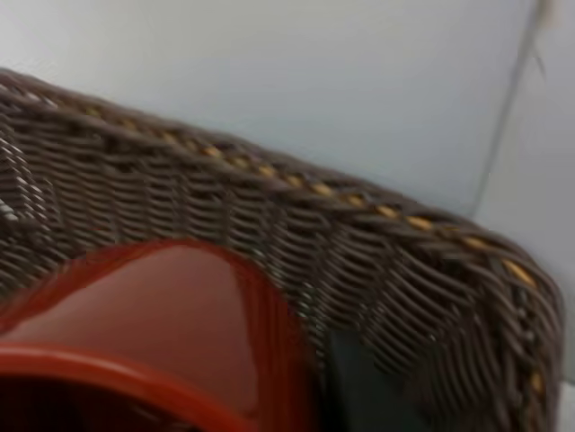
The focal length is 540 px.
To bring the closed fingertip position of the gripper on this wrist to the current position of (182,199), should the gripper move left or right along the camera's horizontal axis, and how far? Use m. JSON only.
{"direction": "left", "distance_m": 0.049}

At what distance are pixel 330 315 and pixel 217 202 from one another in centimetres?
6.7

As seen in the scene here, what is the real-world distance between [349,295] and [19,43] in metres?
0.21

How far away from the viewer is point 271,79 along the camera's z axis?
0.23 metres

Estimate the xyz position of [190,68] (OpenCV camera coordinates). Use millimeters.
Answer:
(-43, -67, 242)

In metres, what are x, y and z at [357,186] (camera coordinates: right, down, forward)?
(0.026, -0.012, 0.199)

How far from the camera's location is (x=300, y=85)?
0.22 m

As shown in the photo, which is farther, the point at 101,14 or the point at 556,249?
the point at 101,14

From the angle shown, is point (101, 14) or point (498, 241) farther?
point (101, 14)

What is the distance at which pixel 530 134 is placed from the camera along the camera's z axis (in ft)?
0.61

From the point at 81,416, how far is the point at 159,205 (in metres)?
0.15

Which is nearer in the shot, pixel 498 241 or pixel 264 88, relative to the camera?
pixel 498 241

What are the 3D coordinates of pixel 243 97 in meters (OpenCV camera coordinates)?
(-0.018, -0.053, 0.237)

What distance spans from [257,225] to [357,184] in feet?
0.15

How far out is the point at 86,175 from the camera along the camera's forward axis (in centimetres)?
24.9

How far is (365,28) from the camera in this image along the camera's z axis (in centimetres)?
19.7

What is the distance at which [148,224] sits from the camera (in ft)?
0.81

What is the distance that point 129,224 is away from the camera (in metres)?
0.25

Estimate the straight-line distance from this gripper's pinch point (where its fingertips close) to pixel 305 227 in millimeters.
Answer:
94

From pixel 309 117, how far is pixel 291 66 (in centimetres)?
2.2

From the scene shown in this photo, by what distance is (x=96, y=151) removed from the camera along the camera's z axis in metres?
0.24

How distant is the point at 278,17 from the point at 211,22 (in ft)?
0.10

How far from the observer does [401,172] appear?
21.9 centimetres

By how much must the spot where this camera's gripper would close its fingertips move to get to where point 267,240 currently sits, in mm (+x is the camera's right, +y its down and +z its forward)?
(-13, -22, 105)
